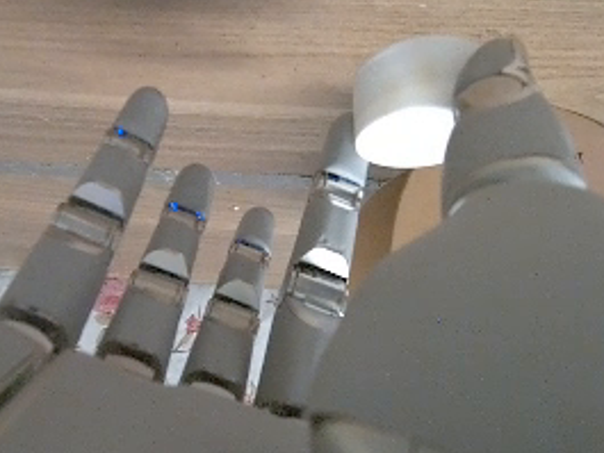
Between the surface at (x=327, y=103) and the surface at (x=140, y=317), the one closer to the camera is the surface at (x=140, y=317).
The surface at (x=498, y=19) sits 231 millimeters from the camera.
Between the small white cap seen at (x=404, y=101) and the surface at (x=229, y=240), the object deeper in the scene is the surface at (x=229, y=240).
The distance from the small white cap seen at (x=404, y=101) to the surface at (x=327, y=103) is 147 millimeters.
